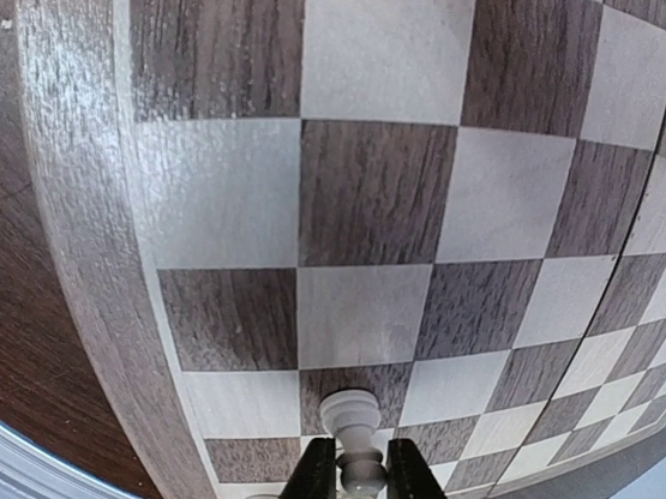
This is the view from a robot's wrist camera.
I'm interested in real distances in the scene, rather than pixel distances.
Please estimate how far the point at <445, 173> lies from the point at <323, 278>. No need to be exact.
approximately 33 mm
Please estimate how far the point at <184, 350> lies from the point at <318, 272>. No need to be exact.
approximately 39 mm
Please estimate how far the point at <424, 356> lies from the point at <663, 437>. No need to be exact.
approximately 361 mm
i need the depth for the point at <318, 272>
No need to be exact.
approximately 85 mm
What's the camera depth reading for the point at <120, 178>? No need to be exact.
approximately 69 mm
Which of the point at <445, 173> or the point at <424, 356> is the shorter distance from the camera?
the point at <445, 173>
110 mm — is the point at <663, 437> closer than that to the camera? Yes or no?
no
